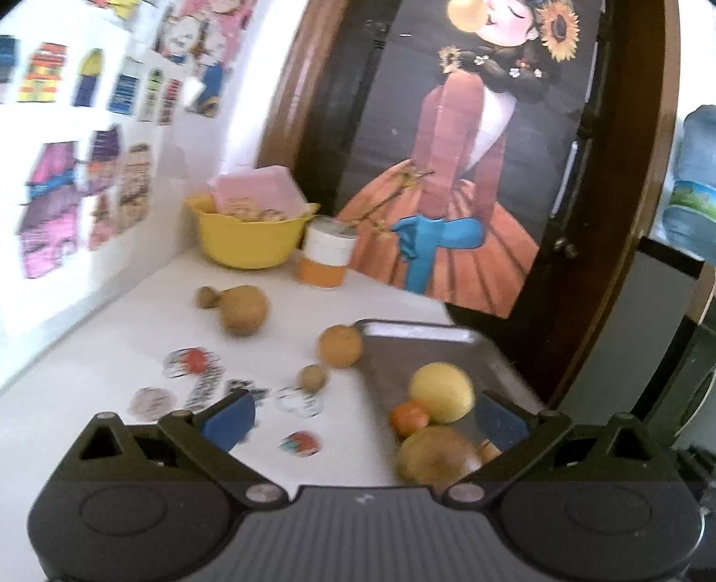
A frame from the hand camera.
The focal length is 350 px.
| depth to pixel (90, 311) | 11.8 in |
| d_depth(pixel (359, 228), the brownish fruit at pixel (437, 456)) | 26.9 in |
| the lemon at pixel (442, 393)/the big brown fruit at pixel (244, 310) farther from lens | The big brown fruit |
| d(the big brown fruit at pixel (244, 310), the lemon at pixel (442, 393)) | 8.5 in |
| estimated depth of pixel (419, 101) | 30.7 in |
